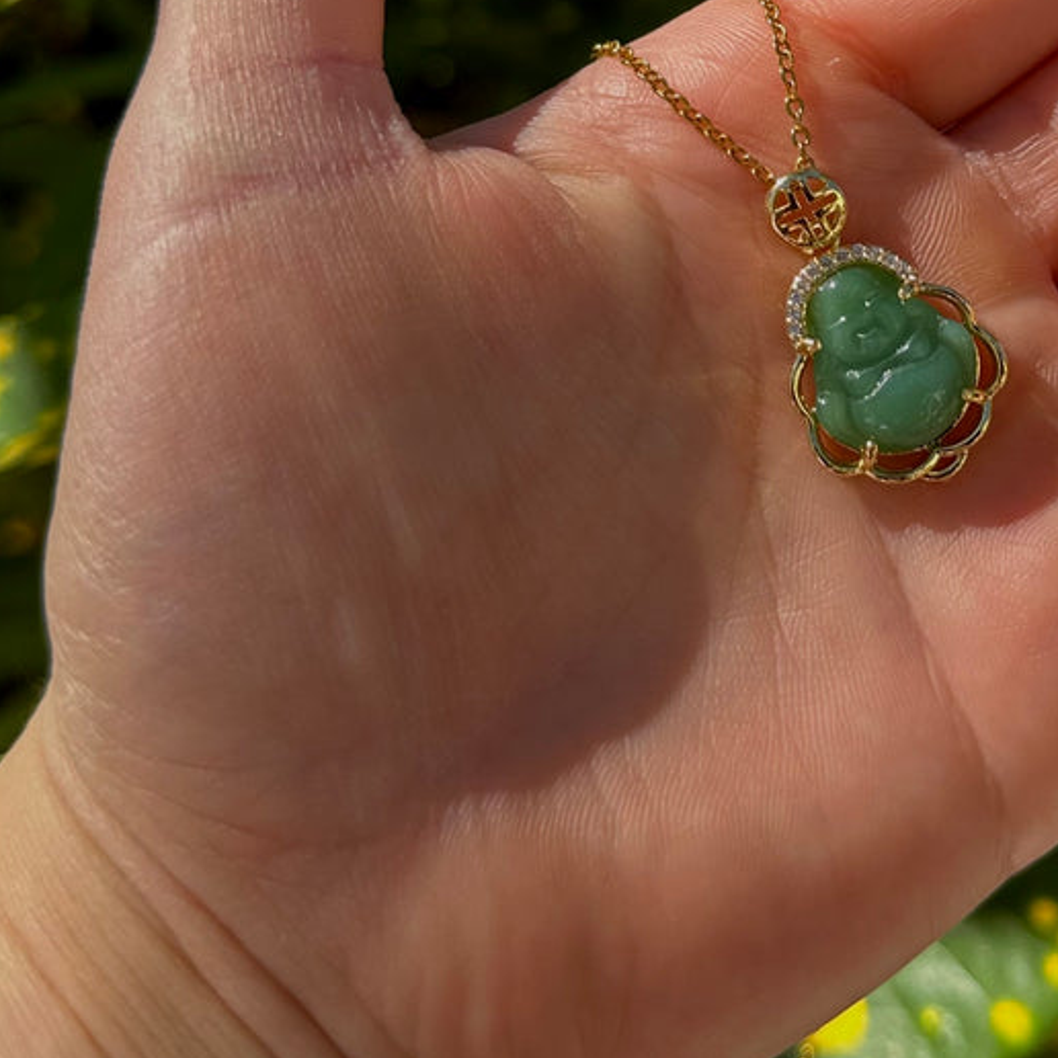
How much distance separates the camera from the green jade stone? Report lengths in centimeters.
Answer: Roughly 23.2 cm.
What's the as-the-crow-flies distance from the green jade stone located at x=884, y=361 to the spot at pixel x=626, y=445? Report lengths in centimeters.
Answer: Just about 2.2 cm.
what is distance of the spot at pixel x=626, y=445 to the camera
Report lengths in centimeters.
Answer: The depth is 22.9 cm.
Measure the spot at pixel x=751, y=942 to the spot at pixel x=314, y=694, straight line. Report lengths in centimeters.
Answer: ~3.8 cm
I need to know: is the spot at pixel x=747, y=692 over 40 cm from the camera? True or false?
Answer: False
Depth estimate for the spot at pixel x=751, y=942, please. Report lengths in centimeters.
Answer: Maybe 21.5 cm.
